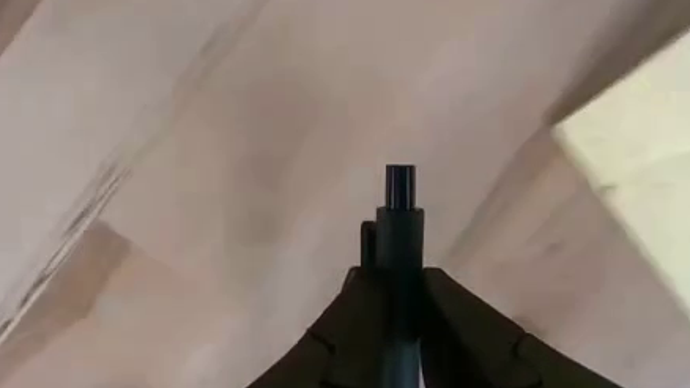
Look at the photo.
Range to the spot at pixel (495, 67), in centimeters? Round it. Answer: 13cm.
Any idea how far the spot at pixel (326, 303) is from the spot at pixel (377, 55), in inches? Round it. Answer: 3in.
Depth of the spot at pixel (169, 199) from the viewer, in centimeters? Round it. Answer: 14cm.
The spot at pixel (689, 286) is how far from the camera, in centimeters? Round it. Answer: 14cm.
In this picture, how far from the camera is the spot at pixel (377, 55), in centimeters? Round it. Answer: 13cm.
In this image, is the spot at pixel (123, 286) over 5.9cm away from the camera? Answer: Yep.
